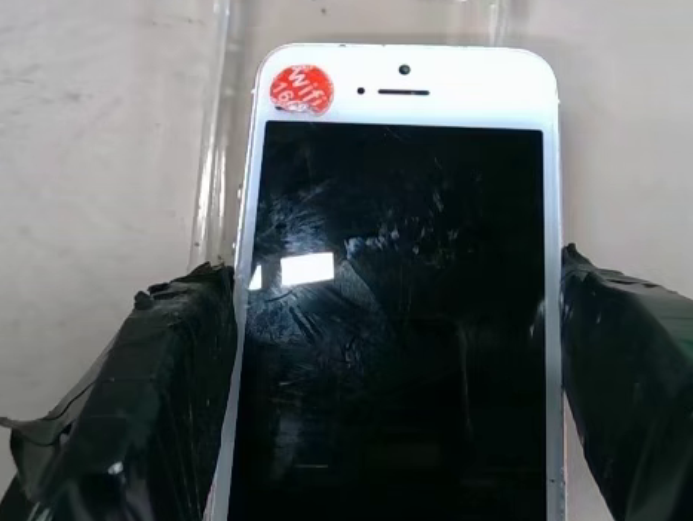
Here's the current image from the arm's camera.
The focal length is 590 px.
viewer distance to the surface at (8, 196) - 101 mm
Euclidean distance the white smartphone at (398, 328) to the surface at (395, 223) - 17 mm
